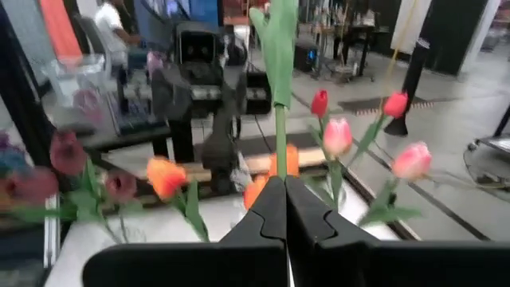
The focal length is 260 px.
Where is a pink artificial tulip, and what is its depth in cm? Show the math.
Location: (395, 104)
Edge pixels: (392, 116), (398, 93)
Size in the image = sqrt((398 - 392)**2 + (116 - 93)**2) = 24 px
Actual size ~ 4.2 cm
Depth = focal length * actual size / size in the image = 260 * 4.2 / 24 = 45.5 cm
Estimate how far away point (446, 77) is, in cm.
497.5
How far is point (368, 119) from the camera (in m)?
3.304
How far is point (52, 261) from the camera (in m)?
0.522
